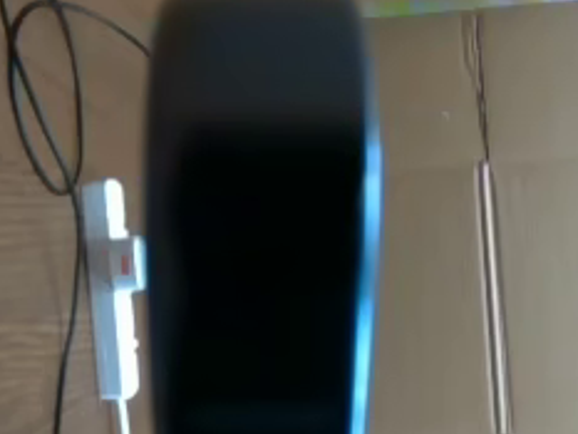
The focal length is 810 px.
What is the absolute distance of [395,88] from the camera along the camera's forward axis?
1145 mm

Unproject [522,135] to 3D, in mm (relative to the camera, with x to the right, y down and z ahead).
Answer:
(320, -111, 1130)

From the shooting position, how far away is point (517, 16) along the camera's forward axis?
44.91 inches

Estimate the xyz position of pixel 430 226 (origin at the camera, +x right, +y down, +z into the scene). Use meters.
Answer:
(0.195, 0.015, 1.129)

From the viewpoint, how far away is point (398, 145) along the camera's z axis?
113.9 cm

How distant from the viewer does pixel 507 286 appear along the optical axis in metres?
1.119

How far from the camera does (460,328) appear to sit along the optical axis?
1.119 metres

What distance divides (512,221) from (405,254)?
0.152 meters

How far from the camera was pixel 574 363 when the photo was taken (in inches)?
43.62

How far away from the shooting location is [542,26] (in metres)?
1.138

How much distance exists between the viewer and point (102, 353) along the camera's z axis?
0.735 meters

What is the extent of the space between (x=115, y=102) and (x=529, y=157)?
0.577m

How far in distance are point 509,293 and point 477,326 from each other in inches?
2.46

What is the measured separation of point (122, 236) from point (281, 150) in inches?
28.66

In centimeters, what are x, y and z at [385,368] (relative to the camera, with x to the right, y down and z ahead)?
(13.4, 21.2, 112.1)

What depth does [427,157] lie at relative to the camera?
1.135 m
